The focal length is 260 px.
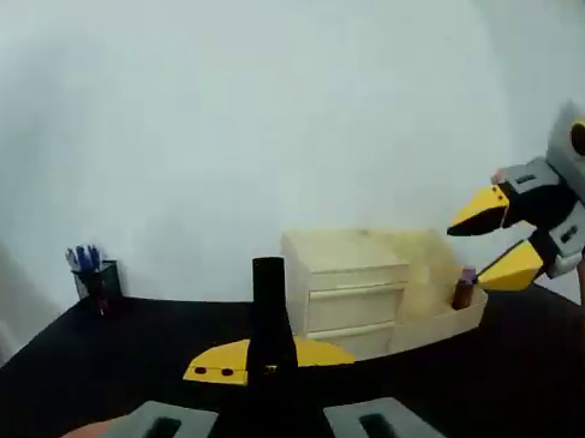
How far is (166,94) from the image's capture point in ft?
1.324

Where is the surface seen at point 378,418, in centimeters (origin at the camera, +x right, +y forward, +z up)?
(2.5, 5.0, -5.3)

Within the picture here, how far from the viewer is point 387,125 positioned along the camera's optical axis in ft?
1.572

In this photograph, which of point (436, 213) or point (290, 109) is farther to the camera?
point (436, 213)

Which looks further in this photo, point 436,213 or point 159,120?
point 436,213

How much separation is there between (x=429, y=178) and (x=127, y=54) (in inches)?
28.09

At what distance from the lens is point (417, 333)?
0.319 m

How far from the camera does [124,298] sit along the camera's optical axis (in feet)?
1.444

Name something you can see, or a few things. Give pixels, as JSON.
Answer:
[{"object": "black desk", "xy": [55, 359]}]

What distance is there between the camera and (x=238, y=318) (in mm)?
426

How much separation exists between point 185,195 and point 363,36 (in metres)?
0.510

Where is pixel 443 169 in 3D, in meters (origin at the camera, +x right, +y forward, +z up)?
(0.360, 0.517, 0.117)

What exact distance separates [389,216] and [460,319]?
0.258m

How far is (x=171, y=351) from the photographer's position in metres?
0.306

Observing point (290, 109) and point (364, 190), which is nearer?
point (290, 109)

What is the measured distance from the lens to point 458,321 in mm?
331

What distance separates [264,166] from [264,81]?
168 mm

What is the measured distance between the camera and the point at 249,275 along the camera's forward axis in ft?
1.585
